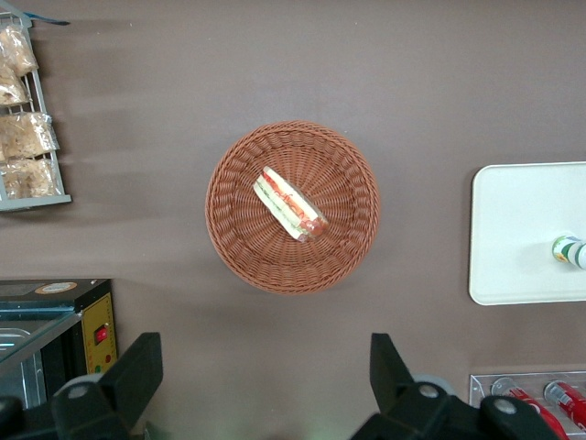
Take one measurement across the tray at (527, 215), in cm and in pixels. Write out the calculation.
Actual size ≈ 25.3 cm
Edge pixels: (527, 164), (527, 302)
Size in pixels = 302 - 164 = 138 px
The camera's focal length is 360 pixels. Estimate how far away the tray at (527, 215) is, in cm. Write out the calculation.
Depth = focal length · actual size / size in pixels = 360 · 25.3 / 138 = 66.0 cm
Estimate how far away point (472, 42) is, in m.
0.58
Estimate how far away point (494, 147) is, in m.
0.61
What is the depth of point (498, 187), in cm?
61.8
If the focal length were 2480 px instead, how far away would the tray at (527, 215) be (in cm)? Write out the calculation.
Depth = focal length · actual size / size in pixels = 2480 · 25.3 / 138 = 454.7 cm
